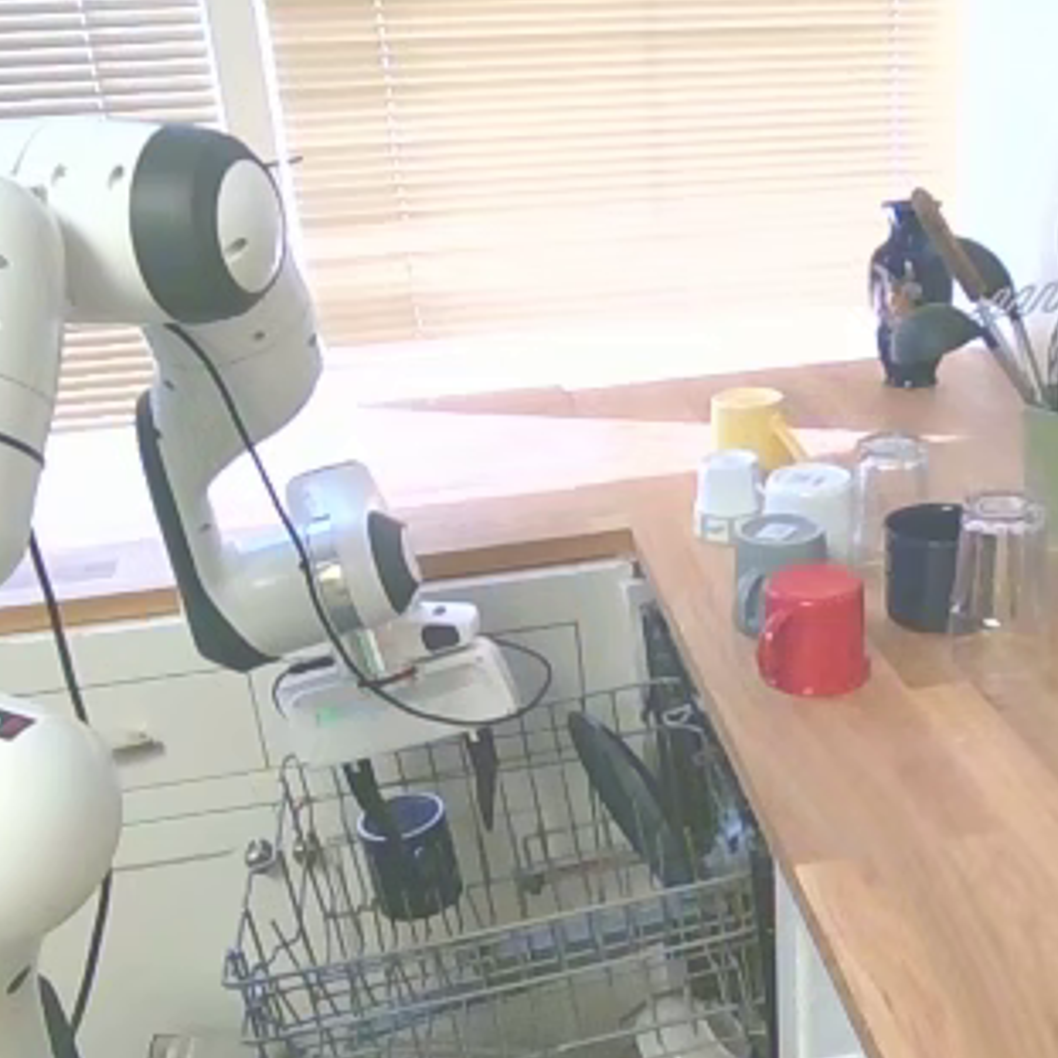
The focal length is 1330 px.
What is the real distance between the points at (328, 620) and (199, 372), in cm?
25.2
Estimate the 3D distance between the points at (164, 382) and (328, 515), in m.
0.210
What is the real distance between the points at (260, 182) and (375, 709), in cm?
57.0
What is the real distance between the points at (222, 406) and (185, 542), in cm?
14.0
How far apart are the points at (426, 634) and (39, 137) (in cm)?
54.2
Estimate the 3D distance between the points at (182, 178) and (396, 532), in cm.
42.2
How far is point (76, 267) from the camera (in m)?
0.678
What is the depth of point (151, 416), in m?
0.891
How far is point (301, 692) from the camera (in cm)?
116.0
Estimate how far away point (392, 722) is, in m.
1.169
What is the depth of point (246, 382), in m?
0.850
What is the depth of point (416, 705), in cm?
116.6
